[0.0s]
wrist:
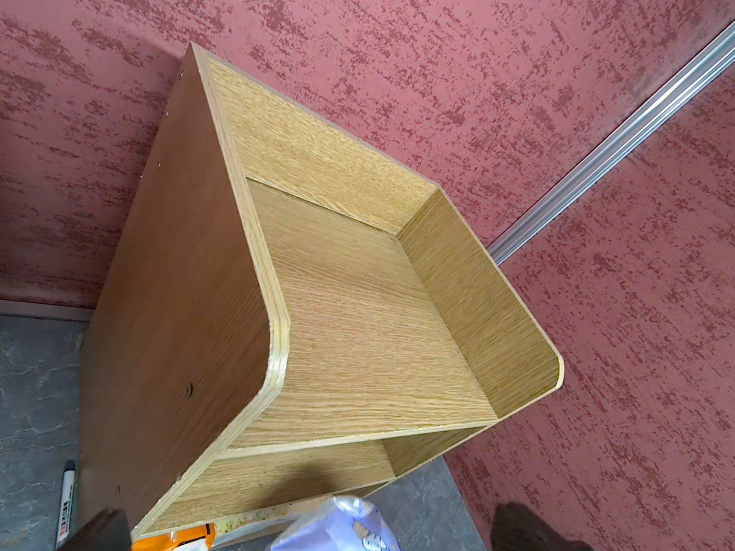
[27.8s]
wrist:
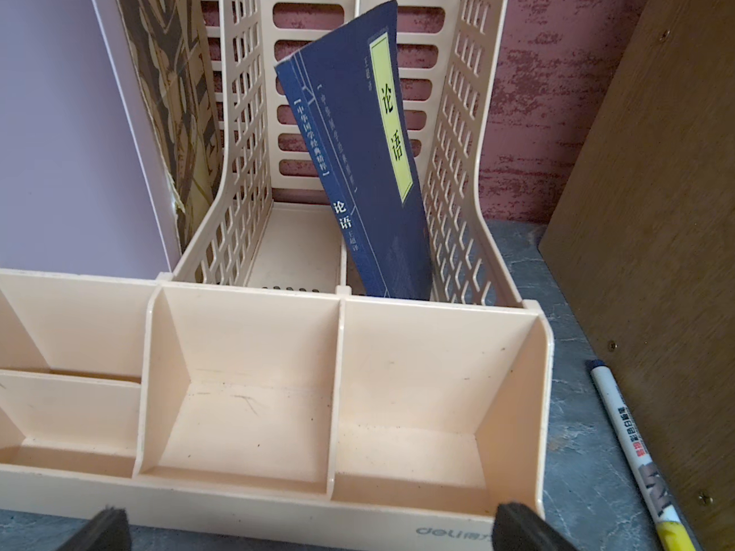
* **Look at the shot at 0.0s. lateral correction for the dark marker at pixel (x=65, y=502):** left by 26.3 cm
